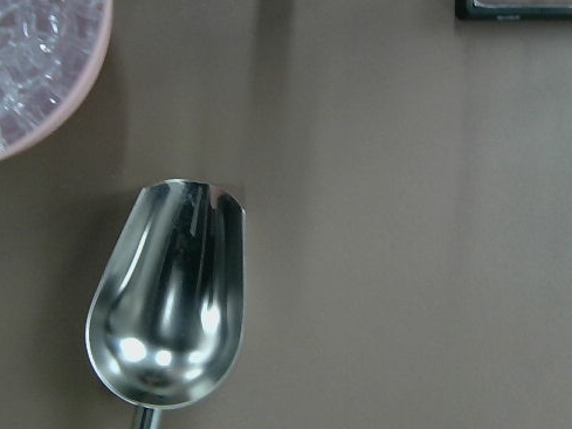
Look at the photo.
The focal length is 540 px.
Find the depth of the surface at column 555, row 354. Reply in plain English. The surface at column 555, row 354 is at a depth of 40.4 centimeters.
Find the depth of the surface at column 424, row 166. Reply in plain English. The surface at column 424, row 166 is at a depth of 38.9 centimeters.
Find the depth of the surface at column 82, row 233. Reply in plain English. The surface at column 82, row 233 is at a depth of 36.8 centimeters.
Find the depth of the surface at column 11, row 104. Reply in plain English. The surface at column 11, row 104 is at a depth of 29.7 centimeters.
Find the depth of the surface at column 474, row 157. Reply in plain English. The surface at column 474, row 157 is at a depth of 39.2 centimeters.
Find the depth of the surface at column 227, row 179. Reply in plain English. The surface at column 227, row 179 is at a depth of 37.6 centimeters.
